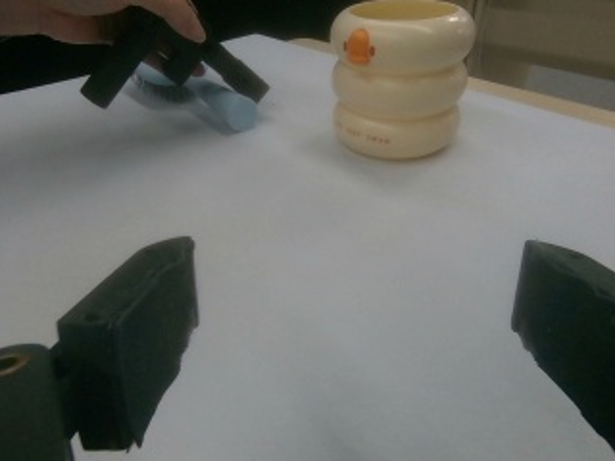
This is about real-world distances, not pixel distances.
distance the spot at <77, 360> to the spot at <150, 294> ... 1.5 cm
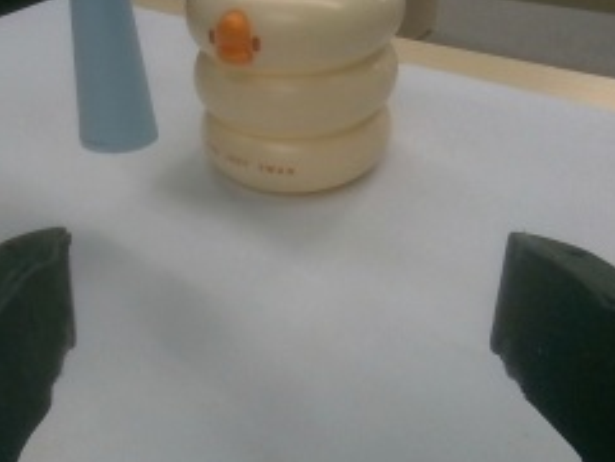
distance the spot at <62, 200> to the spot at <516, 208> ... 23.3 cm
